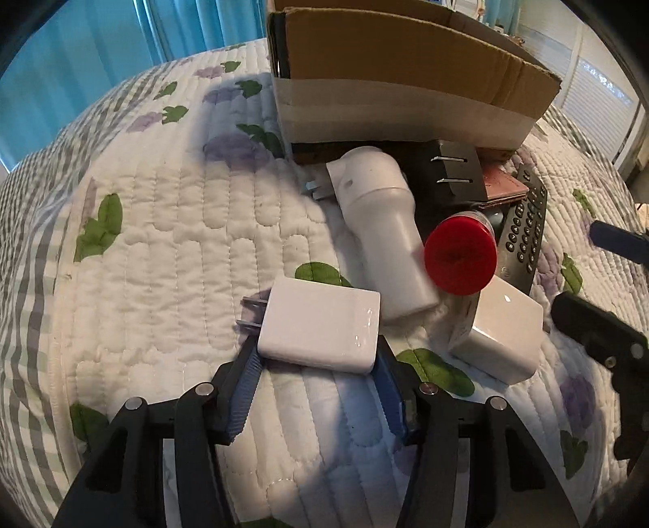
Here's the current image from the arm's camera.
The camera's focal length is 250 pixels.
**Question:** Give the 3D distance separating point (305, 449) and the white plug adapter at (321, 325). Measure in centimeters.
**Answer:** That's roughly 5.6cm.

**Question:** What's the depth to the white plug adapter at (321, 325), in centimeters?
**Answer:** It's 10.4cm away.

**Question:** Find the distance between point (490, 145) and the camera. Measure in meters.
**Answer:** Estimated at 0.137m.

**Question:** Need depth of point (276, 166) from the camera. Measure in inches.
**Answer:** Around 5.6in.

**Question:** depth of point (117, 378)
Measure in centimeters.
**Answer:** 8.1cm.

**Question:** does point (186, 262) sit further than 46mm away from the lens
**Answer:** Yes

